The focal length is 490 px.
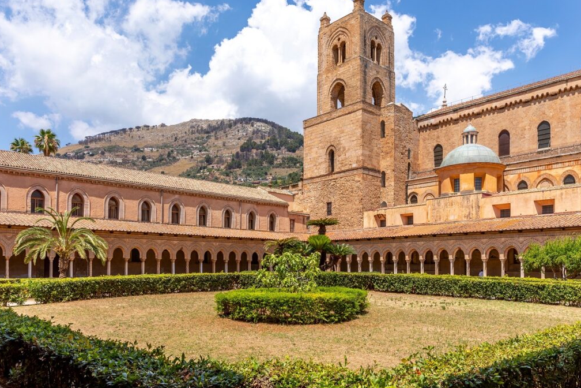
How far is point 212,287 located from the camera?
2575cm

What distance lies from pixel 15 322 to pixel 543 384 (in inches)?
300

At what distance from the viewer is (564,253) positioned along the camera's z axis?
2177cm

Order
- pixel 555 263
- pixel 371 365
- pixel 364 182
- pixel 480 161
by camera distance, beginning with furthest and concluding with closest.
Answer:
pixel 364 182, pixel 480 161, pixel 555 263, pixel 371 365

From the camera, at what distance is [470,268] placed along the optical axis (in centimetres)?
3067

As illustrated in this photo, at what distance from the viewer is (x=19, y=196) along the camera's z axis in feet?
90.4

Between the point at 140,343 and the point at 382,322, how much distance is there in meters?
7.10

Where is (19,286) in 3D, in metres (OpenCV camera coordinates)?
(-10.40, 3.55, 18.57)

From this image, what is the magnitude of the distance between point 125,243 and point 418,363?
2559 centimetres

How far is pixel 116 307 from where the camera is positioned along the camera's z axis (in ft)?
59.7

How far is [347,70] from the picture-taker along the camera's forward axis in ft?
139

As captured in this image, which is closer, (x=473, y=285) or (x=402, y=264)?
(x=473, y=285)

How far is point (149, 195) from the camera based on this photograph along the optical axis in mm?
33485

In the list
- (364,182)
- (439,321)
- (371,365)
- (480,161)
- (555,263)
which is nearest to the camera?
(371,365)

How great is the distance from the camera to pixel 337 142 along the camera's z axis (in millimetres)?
41834

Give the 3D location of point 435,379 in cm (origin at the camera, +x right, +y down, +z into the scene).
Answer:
(146, 186, 494)

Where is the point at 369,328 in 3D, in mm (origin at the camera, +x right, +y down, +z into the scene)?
(2159, 3697, 13467)

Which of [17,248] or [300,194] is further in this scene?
[300,194]

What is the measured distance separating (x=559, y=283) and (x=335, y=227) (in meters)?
22.3

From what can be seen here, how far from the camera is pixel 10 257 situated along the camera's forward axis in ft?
86.9

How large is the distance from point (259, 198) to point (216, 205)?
421 cm

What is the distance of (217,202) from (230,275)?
37.4 ft

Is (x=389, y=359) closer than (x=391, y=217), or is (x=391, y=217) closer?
(x=389, y=359)
